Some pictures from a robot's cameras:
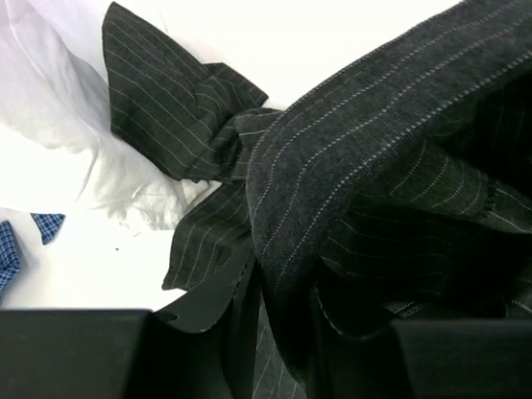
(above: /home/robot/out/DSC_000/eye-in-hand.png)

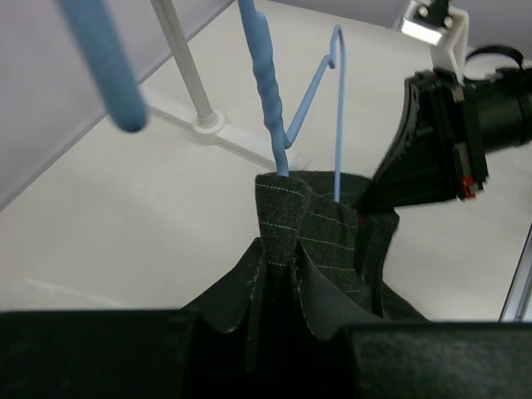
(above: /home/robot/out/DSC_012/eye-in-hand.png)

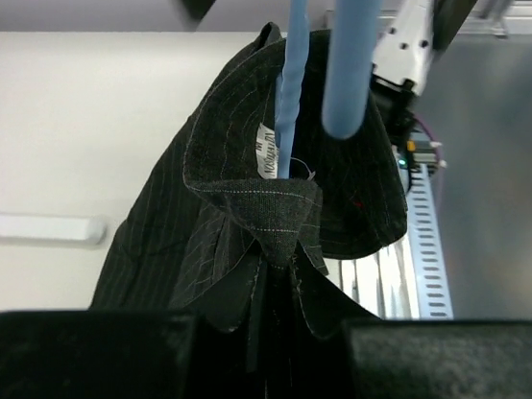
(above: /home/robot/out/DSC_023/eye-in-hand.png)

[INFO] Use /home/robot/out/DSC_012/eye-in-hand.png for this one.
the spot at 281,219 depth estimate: 12cm
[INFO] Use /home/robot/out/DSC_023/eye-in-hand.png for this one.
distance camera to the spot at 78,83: 62cm
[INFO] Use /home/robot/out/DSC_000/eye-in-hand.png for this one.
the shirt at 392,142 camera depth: 8cm
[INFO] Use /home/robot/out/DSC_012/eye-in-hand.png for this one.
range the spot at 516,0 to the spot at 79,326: 80cm
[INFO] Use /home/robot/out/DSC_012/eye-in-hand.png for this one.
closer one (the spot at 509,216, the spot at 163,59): the spot at 509,216
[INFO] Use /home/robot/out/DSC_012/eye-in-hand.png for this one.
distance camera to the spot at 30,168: 66cm
